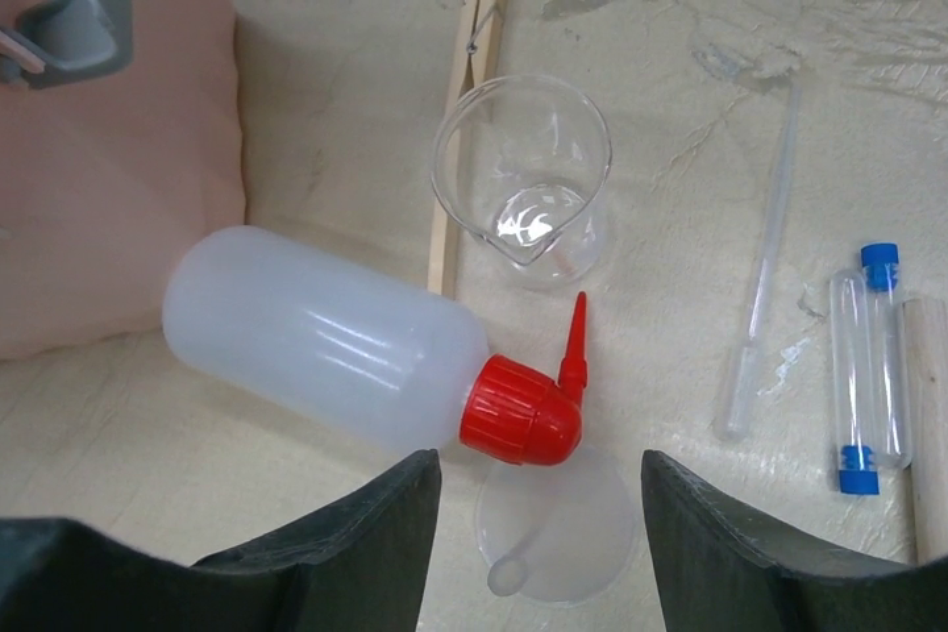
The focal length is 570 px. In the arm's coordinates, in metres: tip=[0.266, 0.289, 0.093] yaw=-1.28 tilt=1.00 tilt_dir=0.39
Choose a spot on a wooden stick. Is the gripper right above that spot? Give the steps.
Wooden stick: at (934, 470)
Where the gripper would land: (562, 466)
Error right in the picture ≈ 0.129 m
Error up in the picture ≈ -0.003 m
Picture right, in the arm's axes = (cos(yaw), sin(yaw)) = (cos(-1.28), sin(-1.28)) = (0.287, -0.958)
Picture up, in the arm's axes = (-sin(yaw), cos(yaw)) = (0.958, 0.287)
Move = error right · picture right + error up · picture up = 0.129 · (0.287, -0.958) + (-0.003) · (0.958, 0.287) = (0.034, -0.124) m
New position = tip + move = (0.266, 0.289) + (0.034, -0.124) = (0.300, 0.165) m
Distance to move = √(0.034² + (-0.124)²) = 0.129 m
Lined up (within 0.02 m)? 0.129 ≥ 0.02, so no
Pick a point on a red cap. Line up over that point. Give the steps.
Red cap: at (519, 424)
Where the gripper would land: (562, 466)
Error right in the picture ≈ -0.012 m
Error up in the picture ≈ 0.013 m
Picture right, in the arm's axes = (cos(yaw), sin(yaw)) = (cos(-1.28), sin(-1.28)) = (0.287, -0.958)
Picture up, in the arm's axes = (-sin(yaw), cos(yaw)) = (0.958, 0.287)
Move = error right · picture right + error up · picture up = -0.012 · (0.287, -0.958) + 0.013 · (0.958, 0.287) = (0.009, 0.015) m
New position = tip + move = (0.266, 0.289) + (0.009, 0.015) = (0.275, 0.304) m
Distance to move = √(0.009² + 0.015²) = 0.017 m
Already lined up (within 0.02 m)? 0.017 < 0.02, so yes
